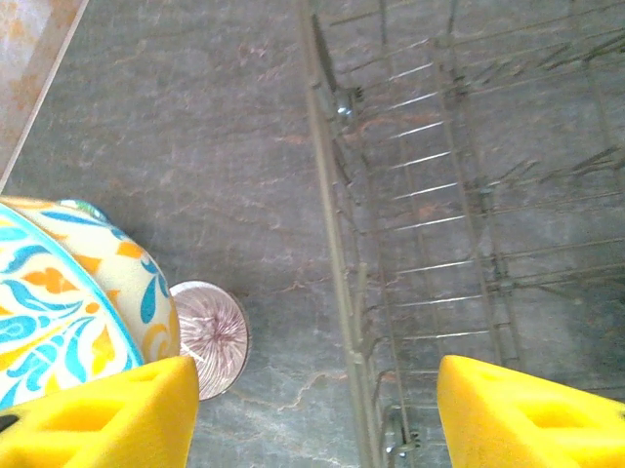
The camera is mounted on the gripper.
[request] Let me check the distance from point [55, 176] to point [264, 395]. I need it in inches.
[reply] 15.7 inches
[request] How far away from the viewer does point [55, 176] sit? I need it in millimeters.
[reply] 506 millimeters
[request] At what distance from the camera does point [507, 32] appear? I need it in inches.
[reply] 15.6 inches
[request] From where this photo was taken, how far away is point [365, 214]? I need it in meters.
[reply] 0.401 meters
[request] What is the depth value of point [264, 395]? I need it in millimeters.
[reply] 394 millimeters
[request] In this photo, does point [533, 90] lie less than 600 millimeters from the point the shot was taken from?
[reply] yes
